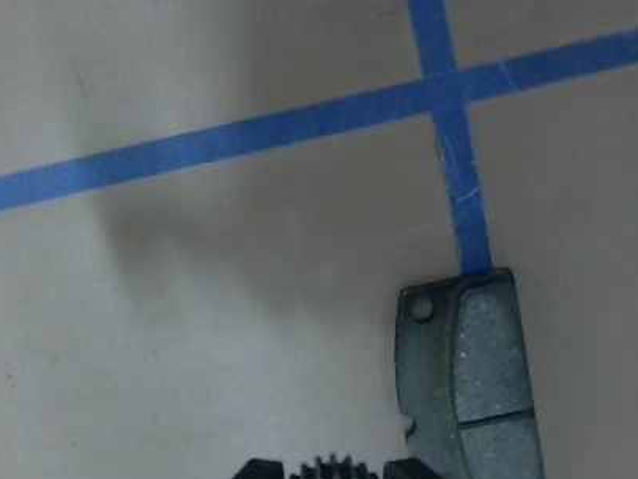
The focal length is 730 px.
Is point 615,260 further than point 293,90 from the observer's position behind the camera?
Yes

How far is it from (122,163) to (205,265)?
39 millimetres

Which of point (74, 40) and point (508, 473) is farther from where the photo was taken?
point (508, 473)

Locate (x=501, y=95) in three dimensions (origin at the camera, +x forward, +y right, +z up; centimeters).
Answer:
(21.5, 5.3, 4.2)

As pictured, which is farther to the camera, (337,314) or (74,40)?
(337,314)

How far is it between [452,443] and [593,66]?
12.1 centimetres

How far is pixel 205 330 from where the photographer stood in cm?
22.4

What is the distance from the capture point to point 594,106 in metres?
0.22

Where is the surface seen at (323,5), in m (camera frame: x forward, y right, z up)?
(0.204, 0.001, 0.066)

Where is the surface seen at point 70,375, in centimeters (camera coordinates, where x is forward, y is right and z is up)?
(22.3, -7.7, -4.2)

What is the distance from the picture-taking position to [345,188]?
8.55 inches

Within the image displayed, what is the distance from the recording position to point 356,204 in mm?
219

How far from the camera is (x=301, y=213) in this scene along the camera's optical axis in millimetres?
218

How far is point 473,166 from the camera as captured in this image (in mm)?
219

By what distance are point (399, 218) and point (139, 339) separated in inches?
3.45

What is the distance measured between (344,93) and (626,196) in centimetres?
9.1

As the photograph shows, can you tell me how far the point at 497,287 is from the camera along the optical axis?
0.22 meters

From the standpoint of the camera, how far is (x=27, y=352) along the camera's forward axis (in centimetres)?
22.0

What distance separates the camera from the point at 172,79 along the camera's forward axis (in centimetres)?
20.5

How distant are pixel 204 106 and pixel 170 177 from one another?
0.02 m

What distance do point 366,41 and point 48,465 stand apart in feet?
0.54
